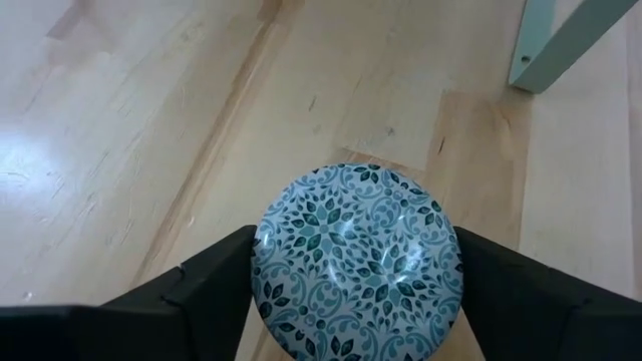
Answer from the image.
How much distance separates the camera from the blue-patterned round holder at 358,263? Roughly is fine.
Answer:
4 inches
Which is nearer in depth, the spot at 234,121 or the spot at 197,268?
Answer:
The spot at 197,268
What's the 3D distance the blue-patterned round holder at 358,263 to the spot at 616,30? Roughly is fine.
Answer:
8 inches
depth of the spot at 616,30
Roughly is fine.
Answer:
7 inches
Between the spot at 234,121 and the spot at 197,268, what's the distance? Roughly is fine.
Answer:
4 inches
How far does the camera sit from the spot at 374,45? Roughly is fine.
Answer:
7 inches
